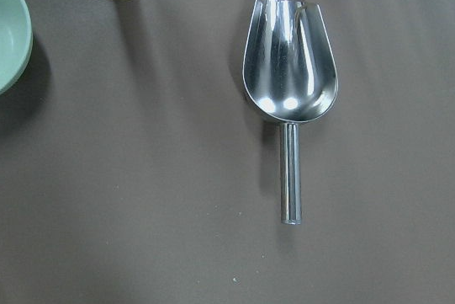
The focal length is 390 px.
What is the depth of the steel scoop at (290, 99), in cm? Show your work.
Real size ≈ 23.4 cm
Edges: (290, 0), (290, 224)
Size in pixels = 224 − 0 = 224 px
Distance from the camera = focal length × real size ÷ size in pixels = 390 × 23.4 ÷ 224 = 40.7 cm
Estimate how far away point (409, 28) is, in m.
0.449
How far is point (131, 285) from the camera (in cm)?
37.9
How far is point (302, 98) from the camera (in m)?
0.389
